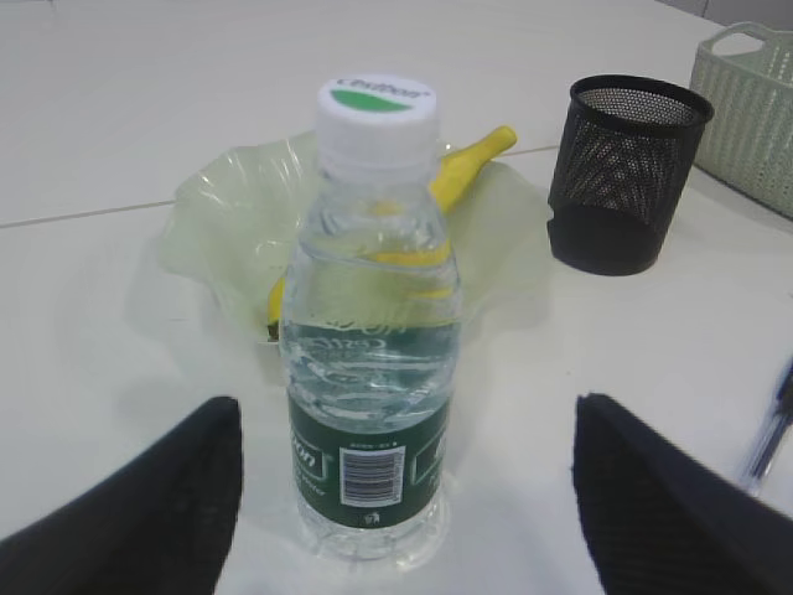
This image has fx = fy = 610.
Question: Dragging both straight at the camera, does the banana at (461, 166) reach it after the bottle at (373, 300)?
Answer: Yes.

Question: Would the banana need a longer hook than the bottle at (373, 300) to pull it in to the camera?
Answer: Yes.

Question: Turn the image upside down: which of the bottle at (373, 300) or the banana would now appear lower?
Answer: The banana.

